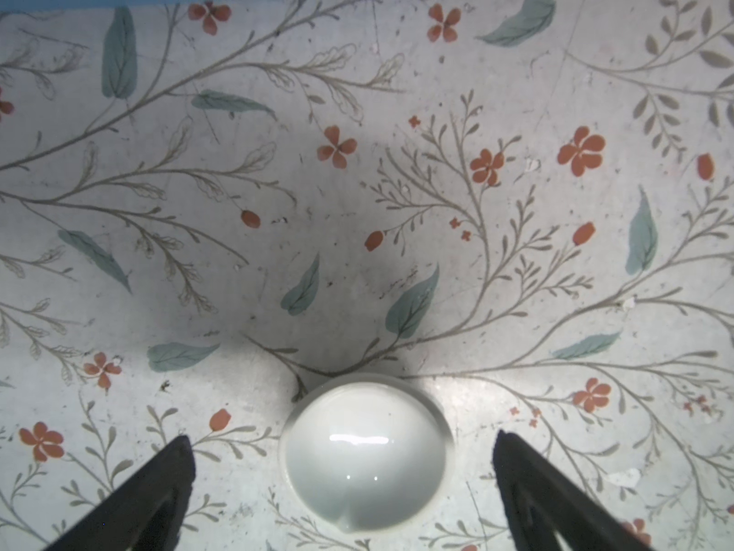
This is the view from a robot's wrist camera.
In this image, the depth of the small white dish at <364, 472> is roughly 13.7 cm.
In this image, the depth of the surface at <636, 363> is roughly 14.1 cm.
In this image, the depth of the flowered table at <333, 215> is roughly 12.1 cm.
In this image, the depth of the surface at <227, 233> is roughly 11.9 cm.
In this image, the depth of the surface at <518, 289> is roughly 13.2 cm.
